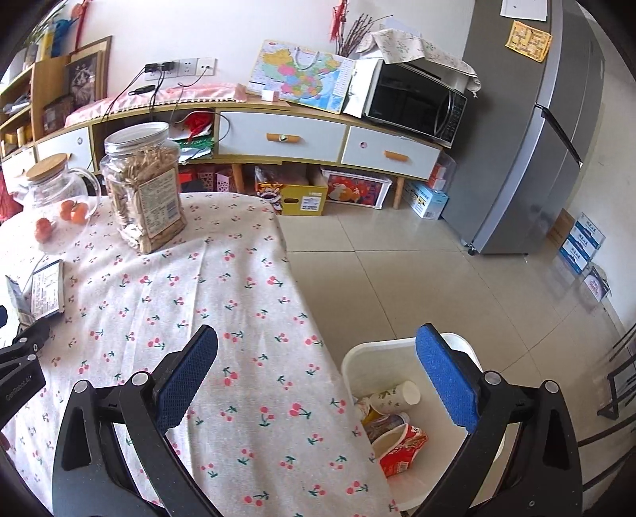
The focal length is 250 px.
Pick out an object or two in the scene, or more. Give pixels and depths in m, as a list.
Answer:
- bin [370,358]: 0.306 m

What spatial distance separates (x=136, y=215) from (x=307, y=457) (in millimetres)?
311

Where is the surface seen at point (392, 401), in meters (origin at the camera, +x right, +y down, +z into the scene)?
(0.144, 0.274, 0.402)

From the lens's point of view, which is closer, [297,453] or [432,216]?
[297,453]

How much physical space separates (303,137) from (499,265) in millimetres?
1163

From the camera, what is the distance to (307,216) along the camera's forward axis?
0.985m

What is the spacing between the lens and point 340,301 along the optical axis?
69.7cm

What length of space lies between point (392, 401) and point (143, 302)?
44.5cm

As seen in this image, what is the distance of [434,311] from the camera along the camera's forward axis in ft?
2.421

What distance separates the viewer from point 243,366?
0.653 ft

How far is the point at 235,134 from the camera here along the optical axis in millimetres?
764

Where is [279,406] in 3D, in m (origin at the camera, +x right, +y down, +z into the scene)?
(-0.033, 0.124, 0.180)

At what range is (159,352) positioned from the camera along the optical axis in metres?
0.181

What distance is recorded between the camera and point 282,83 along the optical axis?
2.724 feet

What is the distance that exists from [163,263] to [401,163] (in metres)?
1.029

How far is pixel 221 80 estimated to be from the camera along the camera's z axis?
80.0cm

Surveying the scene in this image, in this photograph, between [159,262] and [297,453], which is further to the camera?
[159,262]

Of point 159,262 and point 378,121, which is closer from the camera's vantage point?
point 159,262
